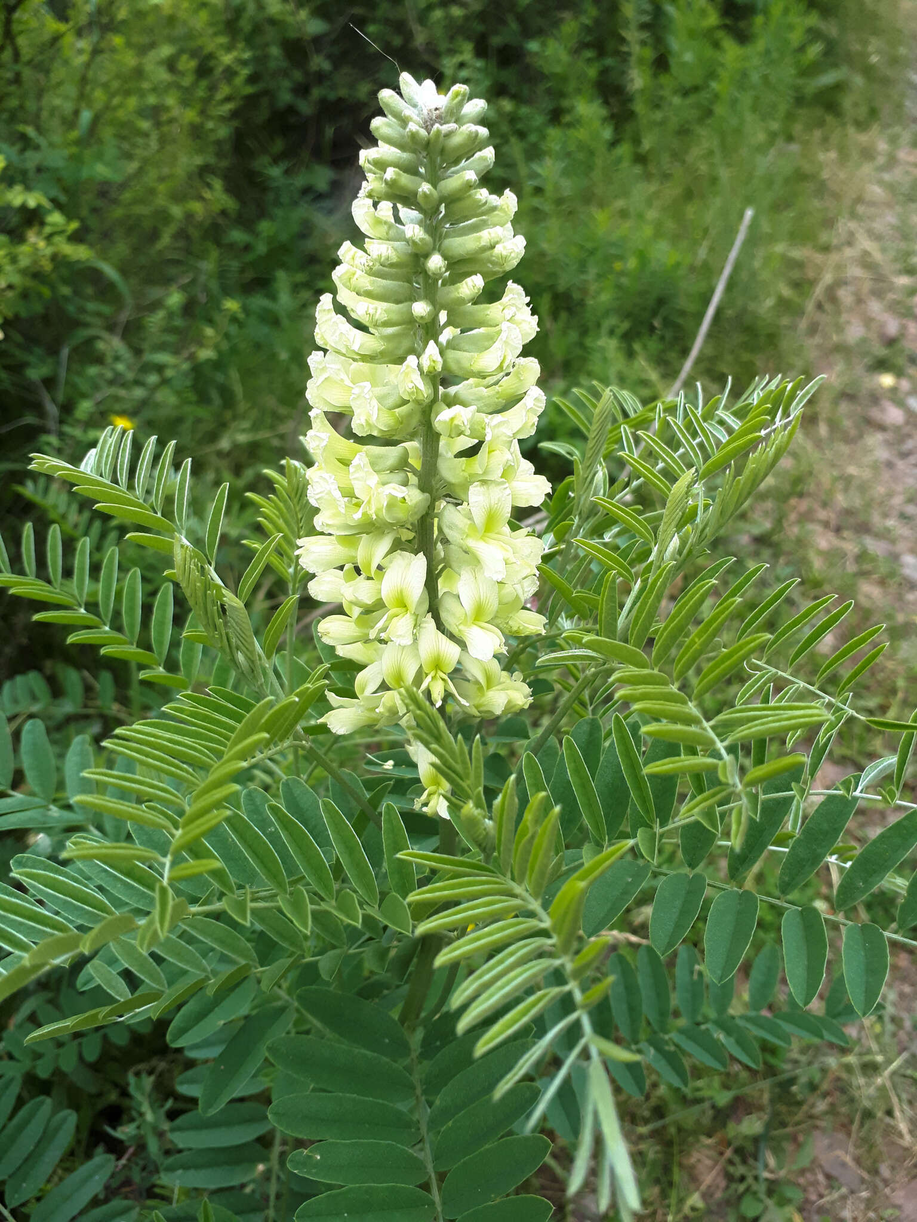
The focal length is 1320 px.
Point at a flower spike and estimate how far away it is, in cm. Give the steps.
Location: (422, 429)
Edges: (428, 81), (428, 808)
Apparent span = 808 - 81 = 727 px
True span ≈ 17.3 cm
Depth = focal length * true span / apparent span = 1320 * 17.3 / 727 = 31.4 cm
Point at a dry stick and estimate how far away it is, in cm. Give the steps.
Location: (714, 301)
Edges: (673, 396), (751, 208)
Apparent span = sqrt((751 - 673)^2 + (396 - 208)^2) = 204 px
True span ≈ 9.4 cm
Depth = focal length * true span / apparent span = 1320 * 9.4 / 204 = 60.8 cm
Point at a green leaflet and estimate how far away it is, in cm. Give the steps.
Location: (342, 1118)
Edges: (269, 1110), (417, 1127)
Apparent span = sqrt((417 - 269)^2 + (1127 - 1110)^2) = 149 px
True span ≈ 3.6 cm
Depth = focal length * true span / apparent span = 1320 * 3.6 / 149 = 31.9 cm
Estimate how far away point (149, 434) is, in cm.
64.5
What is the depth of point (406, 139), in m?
0.30
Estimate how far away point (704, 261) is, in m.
0.80
